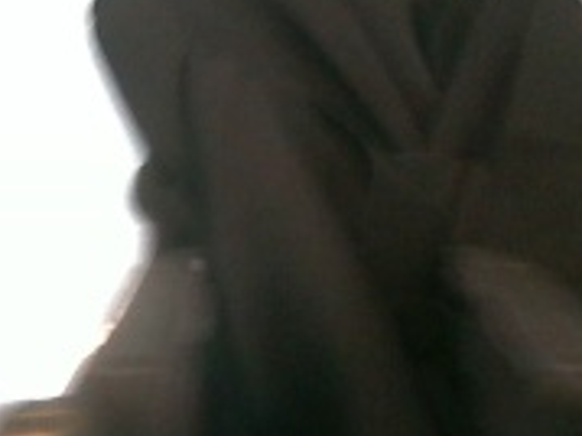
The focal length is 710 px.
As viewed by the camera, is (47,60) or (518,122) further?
(47,60)

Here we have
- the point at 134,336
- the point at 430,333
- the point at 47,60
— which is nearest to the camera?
the point at 134,336

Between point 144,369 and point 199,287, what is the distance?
0.022 meters

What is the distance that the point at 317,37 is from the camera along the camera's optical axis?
10.4 cm

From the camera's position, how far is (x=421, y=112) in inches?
3.99

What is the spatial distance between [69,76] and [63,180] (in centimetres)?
1.9

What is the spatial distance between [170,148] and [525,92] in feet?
0.164

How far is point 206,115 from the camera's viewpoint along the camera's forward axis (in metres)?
0.100

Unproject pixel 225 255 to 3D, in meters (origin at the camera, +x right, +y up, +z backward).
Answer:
(-0.009, -0.005, -0.096)

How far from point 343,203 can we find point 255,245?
0.014m

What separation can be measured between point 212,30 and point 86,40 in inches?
1.17

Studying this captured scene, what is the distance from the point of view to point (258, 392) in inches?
3.63

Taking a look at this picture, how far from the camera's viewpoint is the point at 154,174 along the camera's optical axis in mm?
105

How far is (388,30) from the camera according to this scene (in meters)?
0.104

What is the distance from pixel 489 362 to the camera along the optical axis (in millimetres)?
81

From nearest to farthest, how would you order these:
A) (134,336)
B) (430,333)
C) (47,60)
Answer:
(134,336)
(430,333)
(47,60)

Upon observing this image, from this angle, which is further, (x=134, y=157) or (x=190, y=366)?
(x=134, y=157)

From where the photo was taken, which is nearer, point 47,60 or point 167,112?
point 167,112

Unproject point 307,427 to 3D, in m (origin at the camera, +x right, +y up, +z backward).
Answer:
(0.002, -0.027, -0.089)

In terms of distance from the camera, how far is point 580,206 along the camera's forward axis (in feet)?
0.321

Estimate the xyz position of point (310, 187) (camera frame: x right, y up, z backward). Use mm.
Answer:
(3, 4, -97)

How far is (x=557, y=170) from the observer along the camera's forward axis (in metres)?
0.098
